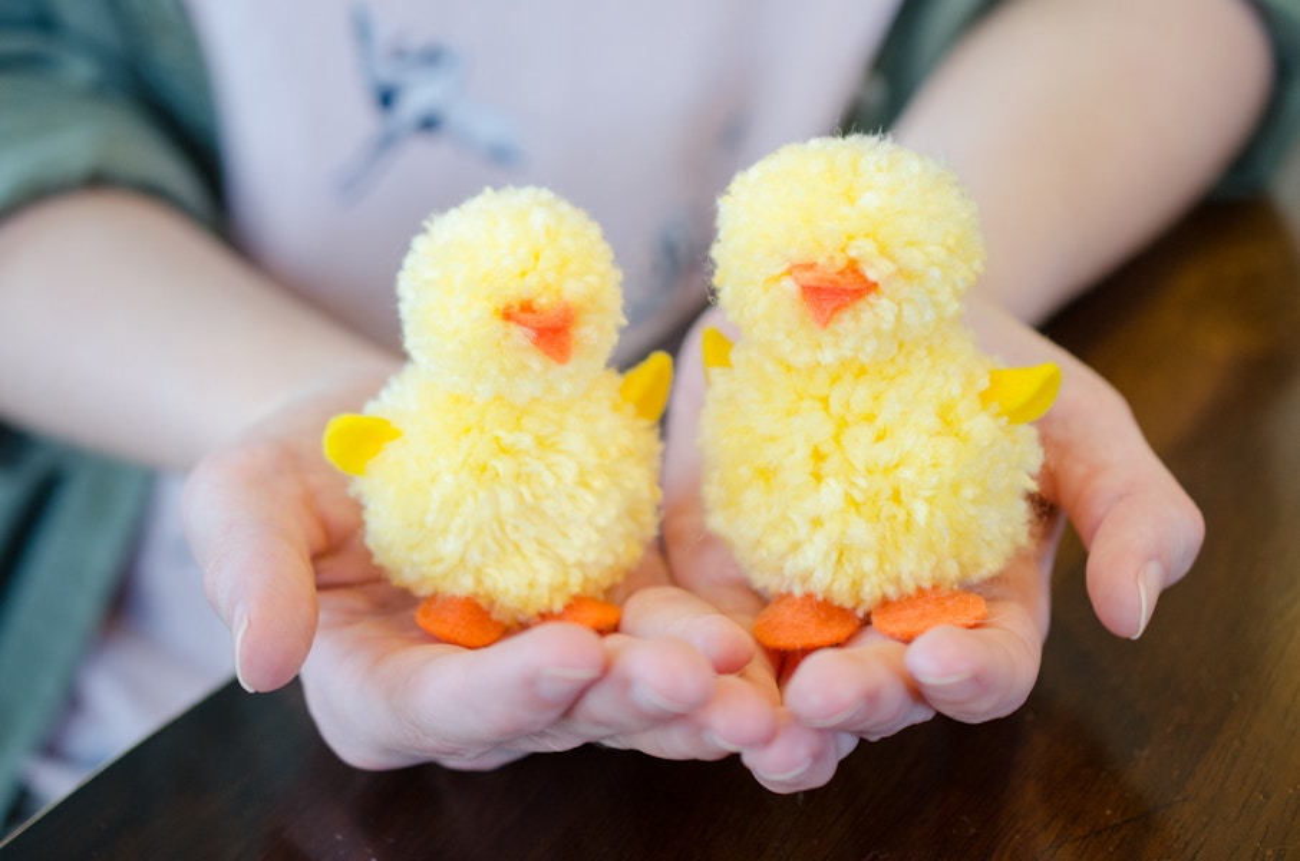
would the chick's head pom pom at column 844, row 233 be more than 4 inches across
no

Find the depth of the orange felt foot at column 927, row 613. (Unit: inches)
10.8

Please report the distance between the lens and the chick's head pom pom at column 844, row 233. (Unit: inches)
10.3

